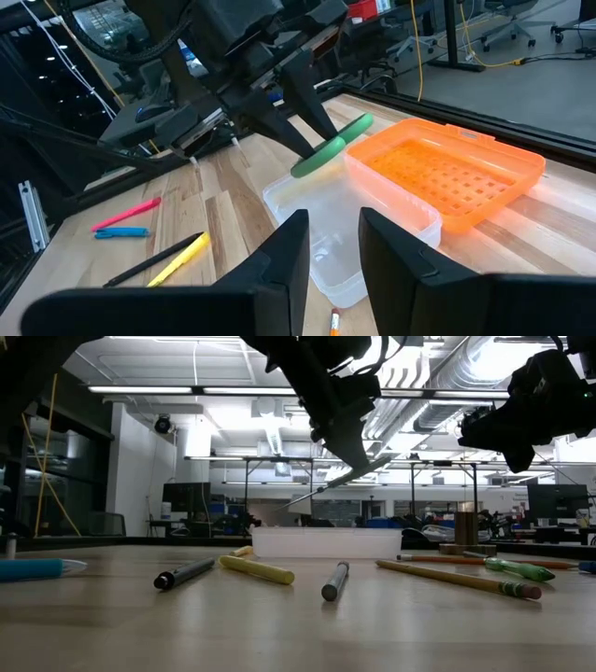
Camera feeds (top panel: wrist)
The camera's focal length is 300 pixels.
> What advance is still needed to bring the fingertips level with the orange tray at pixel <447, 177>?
about 250mm
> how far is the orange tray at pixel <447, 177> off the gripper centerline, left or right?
right 168mm
